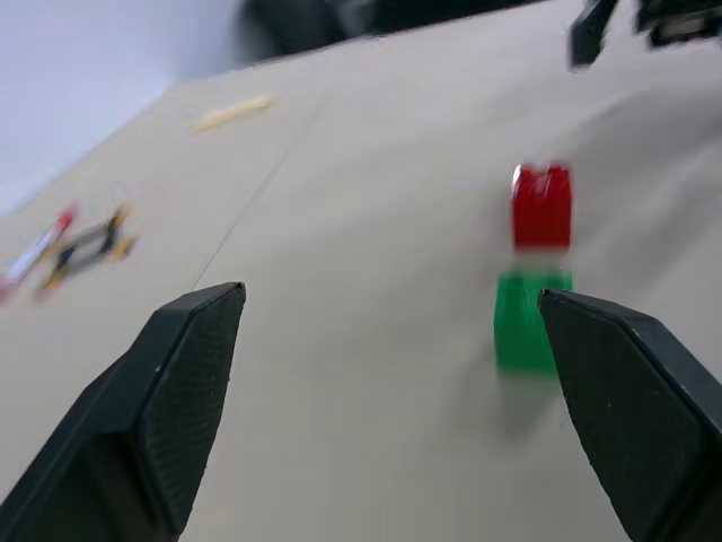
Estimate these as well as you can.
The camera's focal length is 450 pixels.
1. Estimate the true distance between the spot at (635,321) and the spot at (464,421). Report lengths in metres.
I'd say 0.134 metres.
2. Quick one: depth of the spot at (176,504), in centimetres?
Roughly 6.5 centimetres from the viewpoint.
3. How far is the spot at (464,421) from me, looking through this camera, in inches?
It's 7.7 inches away.
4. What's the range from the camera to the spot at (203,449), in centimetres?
Close to 7.5 centimetres.
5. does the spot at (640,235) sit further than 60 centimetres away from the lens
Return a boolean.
false
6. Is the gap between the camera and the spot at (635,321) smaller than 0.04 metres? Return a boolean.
false
